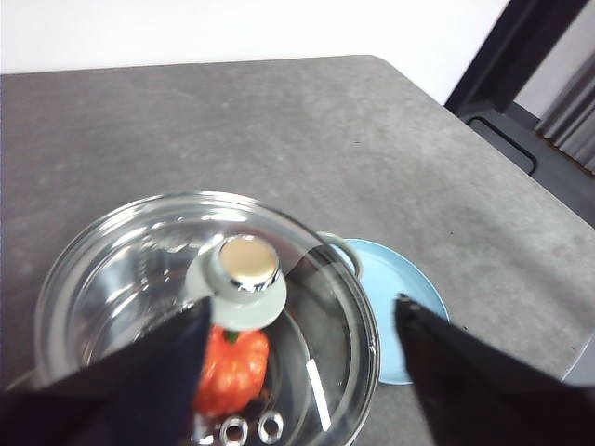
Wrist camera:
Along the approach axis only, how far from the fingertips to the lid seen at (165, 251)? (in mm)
228 mm

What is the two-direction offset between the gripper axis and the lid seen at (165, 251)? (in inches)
4.8 in to the left and 3.3 in down

